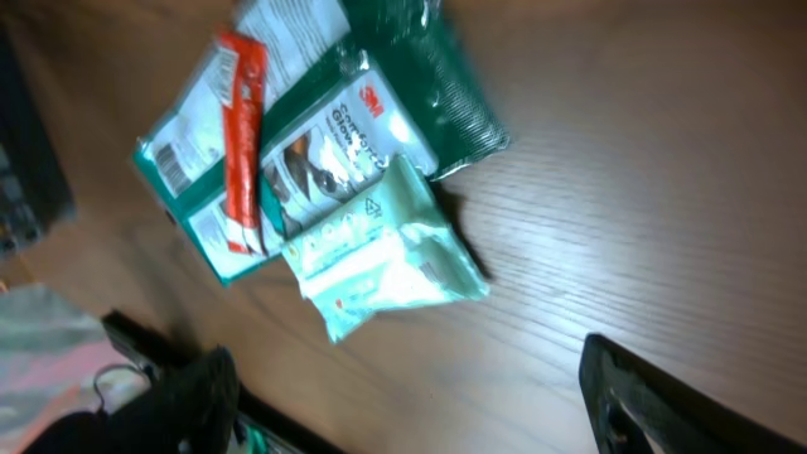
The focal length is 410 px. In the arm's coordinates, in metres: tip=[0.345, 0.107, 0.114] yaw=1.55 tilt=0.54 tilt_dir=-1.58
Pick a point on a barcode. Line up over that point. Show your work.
Barcode: at (169, 168)
Going straight down, the gripper lands at: (538, 204)
Error right in the image ≈ -0.286 m
Error up in the image ≈ -0.025 m (measured parallel to the ground, though from here the point appears above the landing spot)
Image right, in the arm's axes = (cos(yaw), sin(yaw)) = (cos(1.55), sin(1.55)) = (0.021, 1.000)
Image up, in the arm's axes = (-sin(yaw), cos(yaw)) = (-1.000, 0.021)
Move = error right * image right + error up * image up = -0.286 * (0.021, 1.000) + (-0.025) * (-1.000, 0.021) = (0.019, -0.287) m
Target = tip + move = (0.345, 0.107) + (0.019, -0.287) = (0.364, -0.180) m
Distance to move = sqrt(0.019^2 + (-0.287)^2) = 0.288 m
Already lined up (within 0.02 m)? 0.288 >= 0.02, so no
